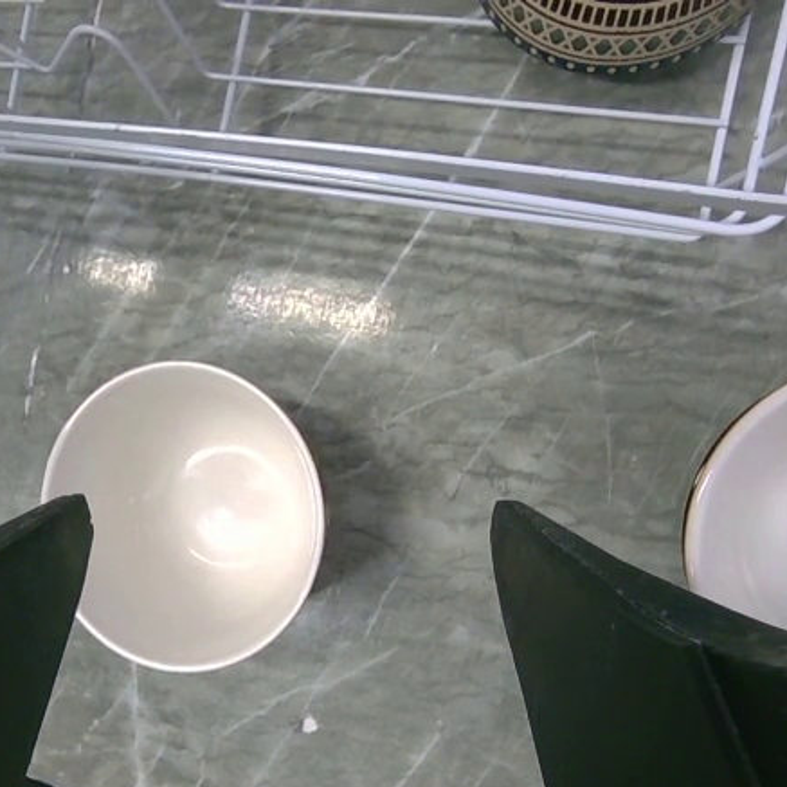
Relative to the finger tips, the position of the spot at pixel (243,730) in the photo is lower.
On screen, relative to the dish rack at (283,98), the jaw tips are lower.
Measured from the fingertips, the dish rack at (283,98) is 23.9 centimetres away.
